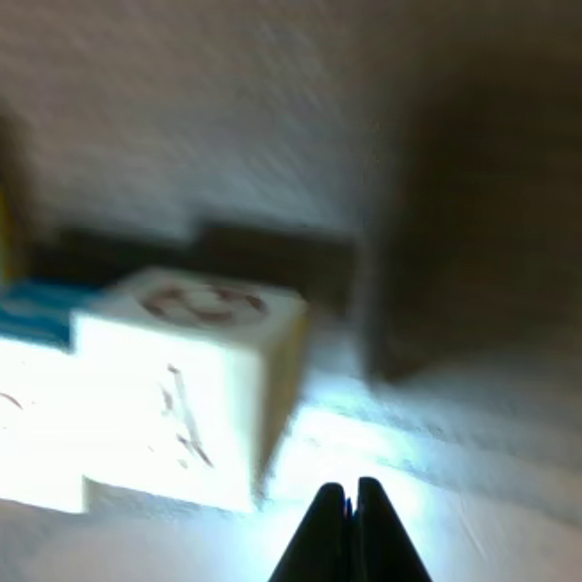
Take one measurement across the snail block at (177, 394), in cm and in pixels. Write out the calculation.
Real size ≈ 4.0 cm
Opposite edges: (160, 493), (199, 274)
Size in pixels = √((199 − 160)² + (493 − 274)²) = 222 px
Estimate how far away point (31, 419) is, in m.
0.095
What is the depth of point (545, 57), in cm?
9.4
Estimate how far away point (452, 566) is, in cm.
12.6
